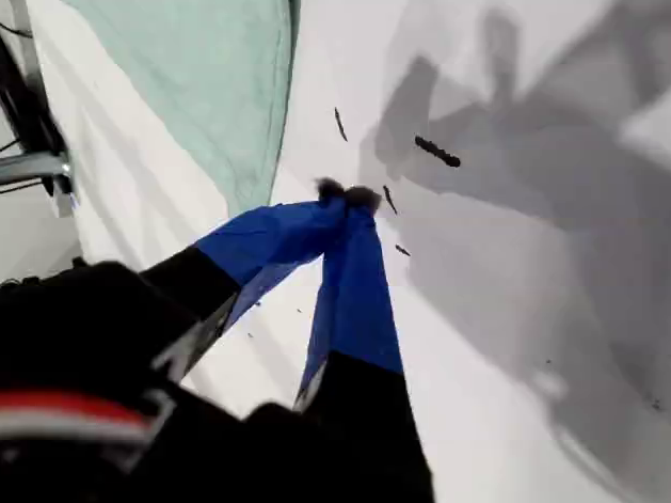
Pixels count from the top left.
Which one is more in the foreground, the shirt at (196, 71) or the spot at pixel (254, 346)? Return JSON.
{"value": "shirt at (196, 71)"}

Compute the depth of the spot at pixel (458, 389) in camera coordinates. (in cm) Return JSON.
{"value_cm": 19.8}

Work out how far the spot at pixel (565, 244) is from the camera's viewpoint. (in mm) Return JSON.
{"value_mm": 143}

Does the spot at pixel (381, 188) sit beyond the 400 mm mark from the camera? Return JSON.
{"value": false}

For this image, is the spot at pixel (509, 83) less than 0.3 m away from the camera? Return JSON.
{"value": true}

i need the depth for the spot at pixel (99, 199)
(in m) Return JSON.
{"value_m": 0.506}

